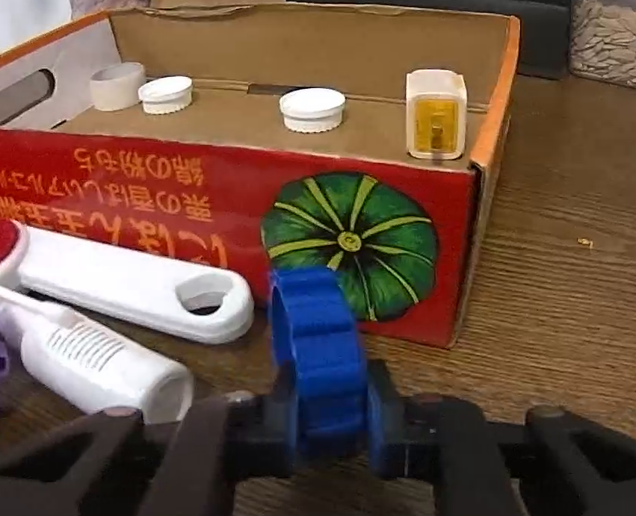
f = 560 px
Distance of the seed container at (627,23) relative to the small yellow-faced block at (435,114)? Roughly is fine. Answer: 24 cm
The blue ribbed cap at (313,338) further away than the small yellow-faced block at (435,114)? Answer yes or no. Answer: no
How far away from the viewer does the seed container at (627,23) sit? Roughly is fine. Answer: 38 cm
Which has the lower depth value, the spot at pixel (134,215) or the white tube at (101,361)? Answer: the white tube at (101,361)
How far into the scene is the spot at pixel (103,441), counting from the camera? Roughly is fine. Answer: 8 cm
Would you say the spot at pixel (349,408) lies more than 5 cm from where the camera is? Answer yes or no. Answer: yes
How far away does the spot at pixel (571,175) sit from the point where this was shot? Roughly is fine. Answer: 29 cm
